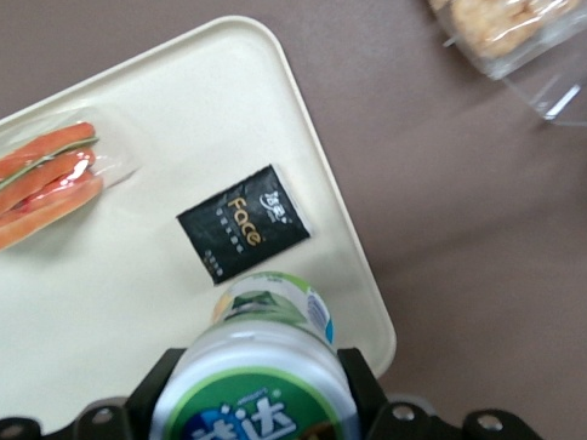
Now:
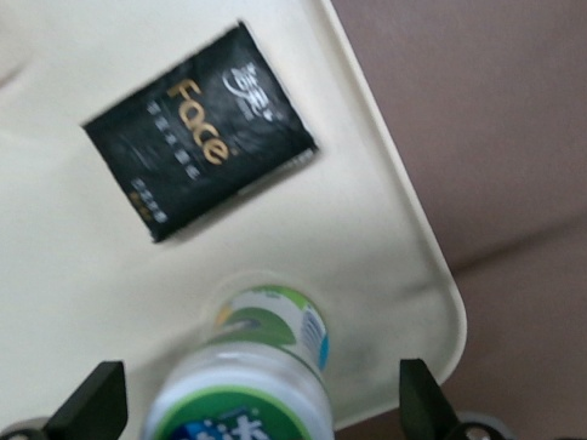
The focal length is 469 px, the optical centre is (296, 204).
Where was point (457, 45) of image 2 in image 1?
[398, 175]
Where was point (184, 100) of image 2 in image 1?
[237, 208]
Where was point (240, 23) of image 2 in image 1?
[270, 165]
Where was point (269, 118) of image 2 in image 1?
[285, 221]
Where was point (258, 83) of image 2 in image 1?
[279, 201]
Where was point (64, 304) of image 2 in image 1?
[152, 315]
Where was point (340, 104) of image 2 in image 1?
[326, 206]
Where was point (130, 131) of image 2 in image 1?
[205, 224]
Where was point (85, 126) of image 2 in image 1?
[178, 217]
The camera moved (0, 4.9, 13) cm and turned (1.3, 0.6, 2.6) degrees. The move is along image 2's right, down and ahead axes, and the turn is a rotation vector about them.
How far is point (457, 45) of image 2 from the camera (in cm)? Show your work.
In image 1: (398, 175)
Lens distortion: small
Without the rotation = (398, 175) rotated by (-1.3, -0.6, -2.6) degrees = (392, 181)
Parallax in y = 181 - 45 = 136 px
Pixels from centre = 181 - 204 = -23 px
Depth = (focal length * move down - pixels from centre * move ahead) / parallax = (469 * 4.9 - (-23) * 13) / 136 = (2298.1 - (-299)) / 136 = 2597.1 / 136 = 19.1 cm
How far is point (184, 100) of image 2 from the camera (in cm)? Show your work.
In image 1: (237, 208)
Lens distortion: small
Without the rotation = (237, 208) rotated by (-1.3, -0.6, -2.6) degrees = (232, 221)
Parallax in y = 221 - 100 = 121 px
Pixels from centre = 221 - 204 = 17 px
Depth = (focal length * move down - pixels from centre * move ahead) / parallax = (469 * 4.9 - 17 * 13) / 121 = (2298.1 - 221) / 121 = 2077.1 / 121 = 17.2 cm
